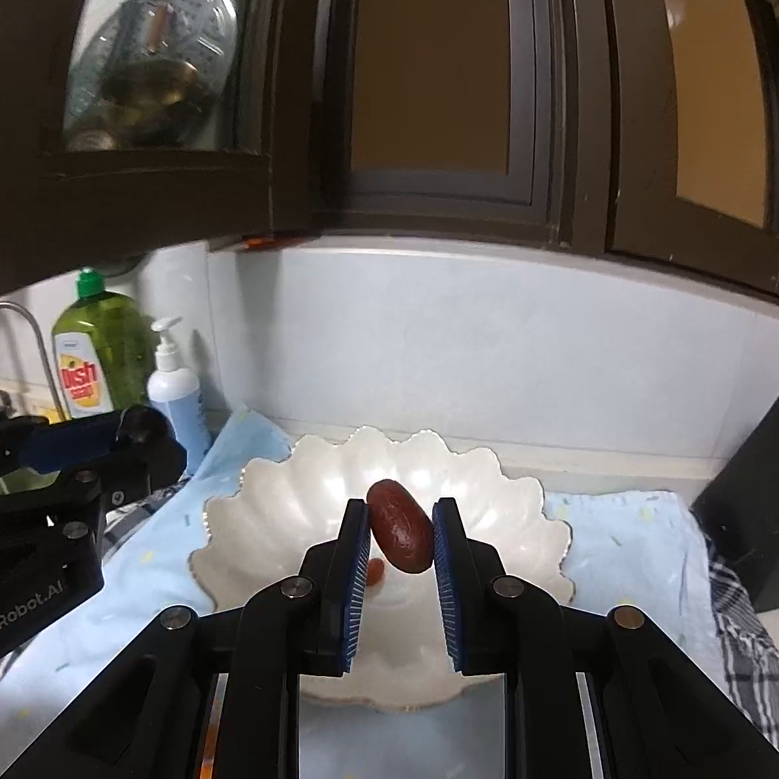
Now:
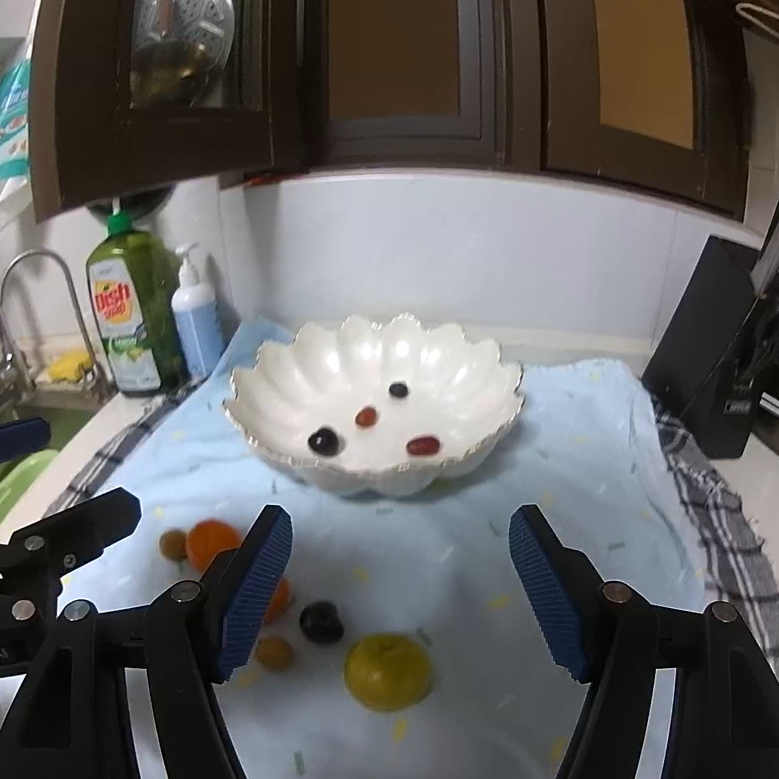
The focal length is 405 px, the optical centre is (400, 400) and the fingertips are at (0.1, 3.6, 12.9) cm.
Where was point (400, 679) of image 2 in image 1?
out of view
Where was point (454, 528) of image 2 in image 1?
[467, 735]
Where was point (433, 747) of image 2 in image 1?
out of view
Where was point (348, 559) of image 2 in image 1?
[335, 768]
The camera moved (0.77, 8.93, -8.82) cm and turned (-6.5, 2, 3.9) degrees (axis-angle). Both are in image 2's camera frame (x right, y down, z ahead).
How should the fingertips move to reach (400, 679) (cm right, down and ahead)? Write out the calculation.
Same point in image 1: out of view, so can't triangulate
Depth by eye ≈ 17.0 cm
Right of the camera ≈ 0.0 cm
Down from the camera ≈ 14.1 cm
From the fingertips = (right, down, depth) - fingertips = (0.0, 14.1, 17.0) - (0.1, 3.6, 12.9) = (-0.1, 10.5, 4.1) cm
Between the fingers? no
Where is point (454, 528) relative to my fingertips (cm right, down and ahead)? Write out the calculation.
Same point in image 1: (467, 735)
Lens distortion: too large to triangulate
Depth by eye ≈ 30.5 cm
Right of the camera ≈ 4.2 cm
Down from the camera ≈ 10.0 cm
From the fingertips = (right, down, depth) - fingertips = (4.2, 10.0, 30.5) - (0.1, 3.6, 12.9) = (4.1, 6.4, 17.6) cm
Between the fingers? no
